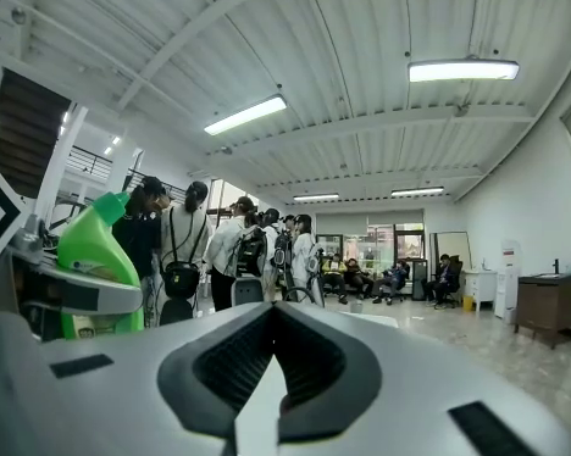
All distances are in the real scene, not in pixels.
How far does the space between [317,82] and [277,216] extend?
65.46 inches

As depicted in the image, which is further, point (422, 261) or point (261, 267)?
point (422, 261)

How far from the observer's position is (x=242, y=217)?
1.61 m

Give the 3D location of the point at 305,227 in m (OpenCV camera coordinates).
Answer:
(0.288, -0.007, 2.630)

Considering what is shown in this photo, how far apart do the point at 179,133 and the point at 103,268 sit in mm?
3550

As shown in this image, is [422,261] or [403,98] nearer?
[403,98]

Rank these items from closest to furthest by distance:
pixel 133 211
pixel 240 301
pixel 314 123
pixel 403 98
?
pixel 133 211
pixel 240 301
pixel 403 98
pixel 314 123

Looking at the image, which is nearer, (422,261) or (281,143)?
(281,143)

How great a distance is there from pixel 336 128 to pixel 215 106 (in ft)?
5.69

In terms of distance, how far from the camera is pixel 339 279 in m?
4.48

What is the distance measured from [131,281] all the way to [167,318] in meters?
1.36

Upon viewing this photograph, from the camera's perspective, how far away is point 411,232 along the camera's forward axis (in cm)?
445.5

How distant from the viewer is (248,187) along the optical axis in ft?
14.99

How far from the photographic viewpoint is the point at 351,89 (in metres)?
1.78

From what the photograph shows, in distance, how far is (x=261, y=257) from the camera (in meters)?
1.60

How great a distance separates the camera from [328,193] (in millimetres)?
4555

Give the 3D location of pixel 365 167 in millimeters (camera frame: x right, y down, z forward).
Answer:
(1669, -1229, 3566)

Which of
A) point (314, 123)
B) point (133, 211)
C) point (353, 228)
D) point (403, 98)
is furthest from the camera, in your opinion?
point (353, 228)

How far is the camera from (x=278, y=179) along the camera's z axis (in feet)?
14.76

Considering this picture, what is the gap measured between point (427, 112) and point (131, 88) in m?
3.78

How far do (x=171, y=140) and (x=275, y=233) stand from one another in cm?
260.6

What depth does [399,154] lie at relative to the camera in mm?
2943

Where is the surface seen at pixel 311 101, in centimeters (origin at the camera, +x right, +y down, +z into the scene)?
(35.6, -159.9, 204.4)
